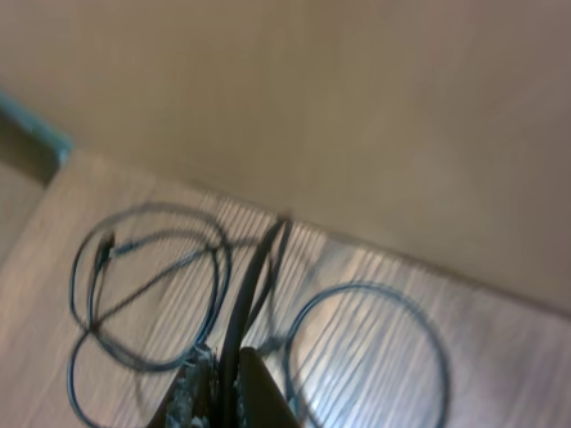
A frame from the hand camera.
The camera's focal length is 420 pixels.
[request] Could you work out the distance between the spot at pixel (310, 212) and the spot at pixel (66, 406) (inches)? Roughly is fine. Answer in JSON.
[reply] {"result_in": 12}
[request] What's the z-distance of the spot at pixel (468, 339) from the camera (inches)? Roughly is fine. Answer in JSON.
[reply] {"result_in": 13}
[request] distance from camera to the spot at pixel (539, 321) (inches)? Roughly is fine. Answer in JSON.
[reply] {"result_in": 12}
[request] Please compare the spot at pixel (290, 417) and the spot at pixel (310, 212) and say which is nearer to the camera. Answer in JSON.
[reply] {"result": "spot at pixel (290, 417)"}
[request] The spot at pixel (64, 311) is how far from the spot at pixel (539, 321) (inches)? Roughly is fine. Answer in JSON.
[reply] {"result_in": 17}
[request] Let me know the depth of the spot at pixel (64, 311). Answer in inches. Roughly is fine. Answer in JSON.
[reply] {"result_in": 17}
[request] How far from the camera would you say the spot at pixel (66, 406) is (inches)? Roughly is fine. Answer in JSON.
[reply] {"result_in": 15}
